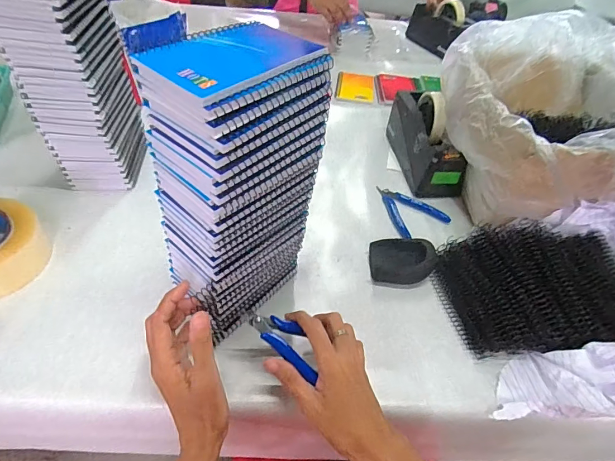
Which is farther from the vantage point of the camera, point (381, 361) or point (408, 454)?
point (381, 361)

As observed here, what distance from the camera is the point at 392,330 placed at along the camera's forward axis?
460 mm

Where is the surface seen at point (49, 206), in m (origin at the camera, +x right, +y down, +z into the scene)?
(-0.367, -0.034, 0.550)

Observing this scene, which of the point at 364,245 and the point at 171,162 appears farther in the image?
the point at 364,245

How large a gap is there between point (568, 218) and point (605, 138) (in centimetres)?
11.8

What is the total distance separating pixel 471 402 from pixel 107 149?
54.9 cm

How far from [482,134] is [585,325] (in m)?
0.257

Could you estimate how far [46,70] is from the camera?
45.4 centimetres

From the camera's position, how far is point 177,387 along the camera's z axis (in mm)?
342

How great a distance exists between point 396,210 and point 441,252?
0.345 feet

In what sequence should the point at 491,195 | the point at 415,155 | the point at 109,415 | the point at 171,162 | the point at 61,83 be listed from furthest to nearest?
the point at 415,155 → the point at 491,195 → the point at 61,83 → the point at 109,415 → the point at 171,162

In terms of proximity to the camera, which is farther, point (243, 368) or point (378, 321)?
point (378, 321)

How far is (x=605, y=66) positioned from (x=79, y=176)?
841 millimetres

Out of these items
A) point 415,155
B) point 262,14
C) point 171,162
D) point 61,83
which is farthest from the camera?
point 262,14

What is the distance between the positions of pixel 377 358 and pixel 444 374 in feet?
0.243

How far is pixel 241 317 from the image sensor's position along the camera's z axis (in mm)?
447

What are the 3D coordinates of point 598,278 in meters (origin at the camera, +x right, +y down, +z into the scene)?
(0.360, 0.059, 0.478)

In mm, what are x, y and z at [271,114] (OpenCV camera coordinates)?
(-27, -88, 293)

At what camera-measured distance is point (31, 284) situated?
1.537 feet

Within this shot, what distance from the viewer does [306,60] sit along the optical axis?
0.304 meters

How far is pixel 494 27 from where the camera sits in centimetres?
58.8

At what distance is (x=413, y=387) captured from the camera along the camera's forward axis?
16.32 inches

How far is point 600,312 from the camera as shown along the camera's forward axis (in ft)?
1.462
